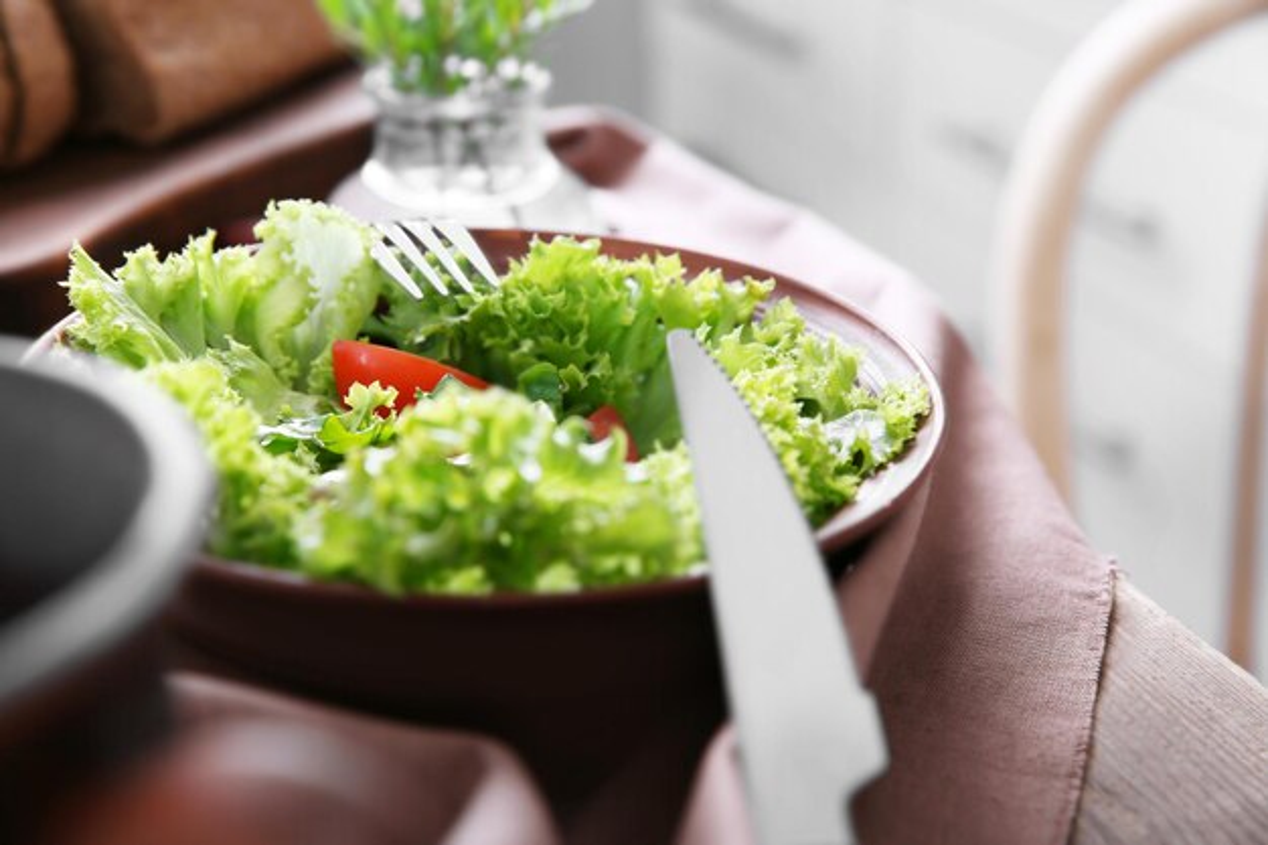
<question>will need to grip the glass jar at <466, 155>, how wide is it
Reply in plain English.</question>
<answer>roughly 6.2 centimetres</answer>
<question>Please tell me the depth of the green lettuce leaf at <495, 507> as seen from the camera. Reply in plain English.</question>
<answer>Maybe 43.2 centimetres.</answer>
<question>How far back from the lens is the silver fork at <434, 246>? Reply in plain English.</question>
<answer>I'd say 54.8 centimetres.</answer>
